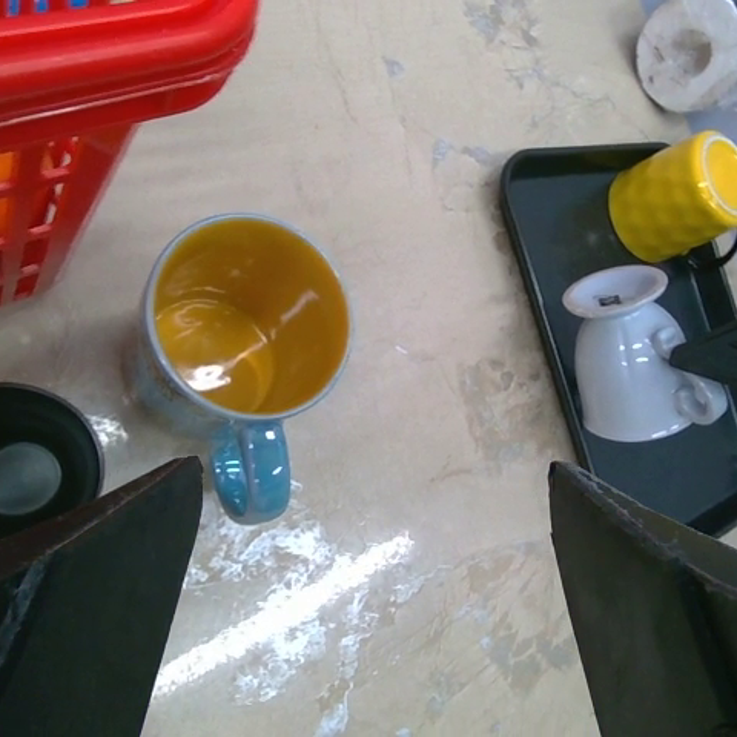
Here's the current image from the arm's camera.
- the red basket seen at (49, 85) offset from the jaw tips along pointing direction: 0.02 m
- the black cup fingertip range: 0.22 m
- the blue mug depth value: 0.34 m
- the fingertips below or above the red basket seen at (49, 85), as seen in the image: below
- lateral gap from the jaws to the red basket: 0.05 m to the left
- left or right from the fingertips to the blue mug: left
